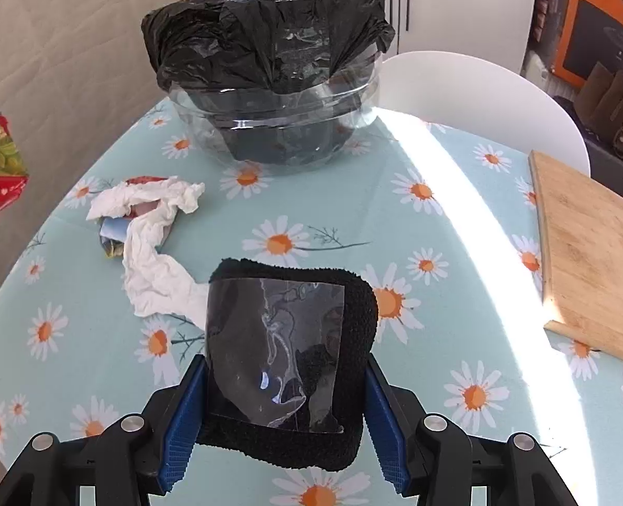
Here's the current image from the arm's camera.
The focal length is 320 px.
> I need to know: is the black bag @ (270, 64) nearer the camera than the crumpled white paper tissue @ (152, 236) is?
yes
> I need to know: is pixel (368, 180) nearer the camera than pixel (265, 138) is?
no
> I need to know: is the pale blue daisy-print tablecloth @ (431, 268) nearer the camera than pixel (244, 197) is?
yes
> I need to know: is pixel (110, 385) nearer the camera than pixel (169, 503) is?
no
